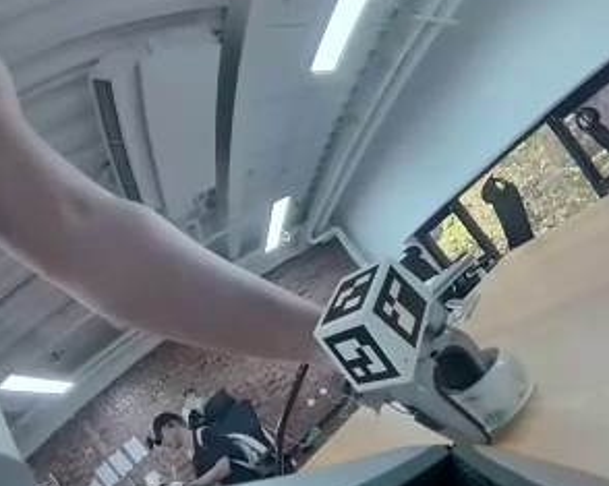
<question>So how far away from us is the spot at pixel column 591, row 100 in this picture? Use feet. Roughly is fine.</question>
<answer>6</answer>
<question>Figure out whether the spot at pixel column 417, row 42 or the spot at pixel column 212, row 224 is nearer the camera.</question>
<answer>spot at pixel column 417, row 42</answer>
<question>Does the spot at pixel column 496, row 58 appear deeper in the image than the spot at pixel column 496, row 381? Return a boolean.</question>
<answer>True</answer>
<question>Please verify whether the lens is less than 5 feet from the spot at pixel column 427, row 189. Return a boolean.</question>
<answer>False</answer>
<question>Distance from the spot at pixel column 212, row 224 to the spot at pixel column 496, row 381? Use feet. Roughly is fine.</question>
<answer>13</answer>
<question>Let me know the depth of the spot at pixel column 367, row 15. Use feet. Roughly is fine.</question>
<answer>8</answer>
